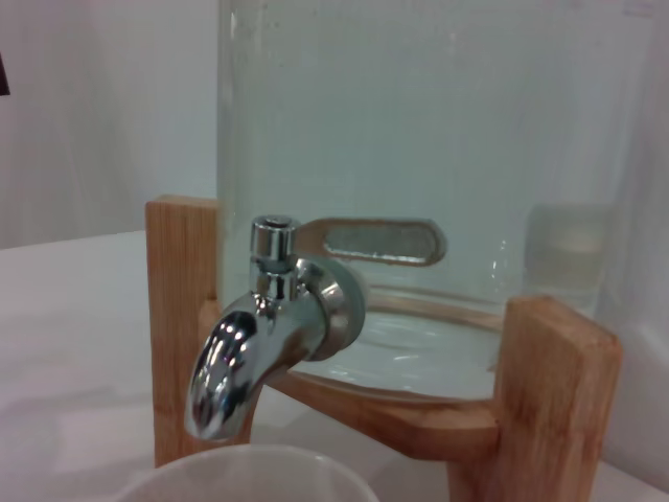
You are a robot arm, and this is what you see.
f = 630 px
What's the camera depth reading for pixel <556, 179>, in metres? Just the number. 0.227
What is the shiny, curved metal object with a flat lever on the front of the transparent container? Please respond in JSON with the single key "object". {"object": "faucet"}
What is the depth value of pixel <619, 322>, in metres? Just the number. 0.351
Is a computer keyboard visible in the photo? No, it is not.
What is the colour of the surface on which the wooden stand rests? White
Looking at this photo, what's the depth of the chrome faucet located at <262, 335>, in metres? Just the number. 0.172
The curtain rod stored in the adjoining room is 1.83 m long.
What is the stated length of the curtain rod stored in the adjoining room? The stated length of the curtain rod is 1.83 m.
